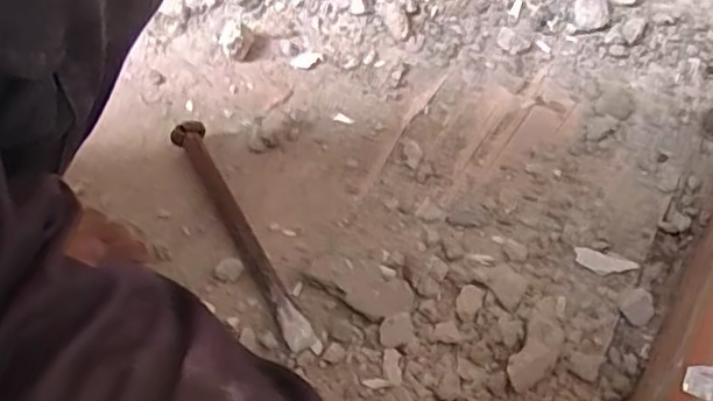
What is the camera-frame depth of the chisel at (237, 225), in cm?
53.8
